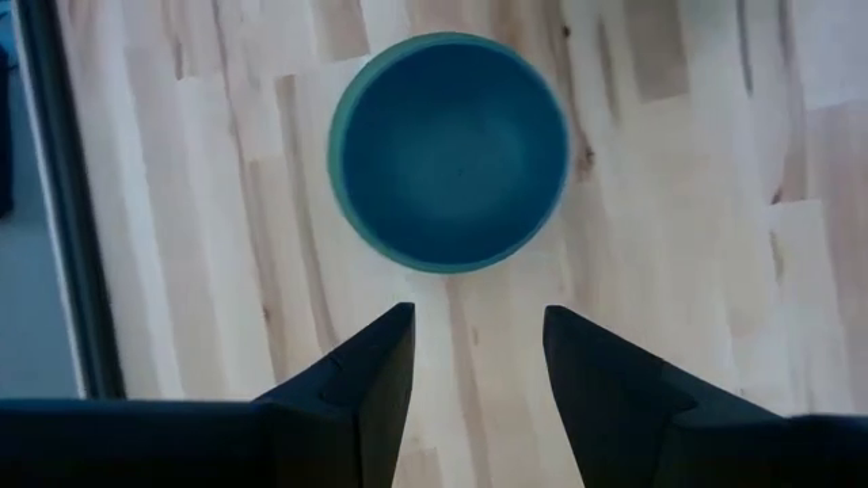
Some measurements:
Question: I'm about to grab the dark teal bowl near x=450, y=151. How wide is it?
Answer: 0.164 m

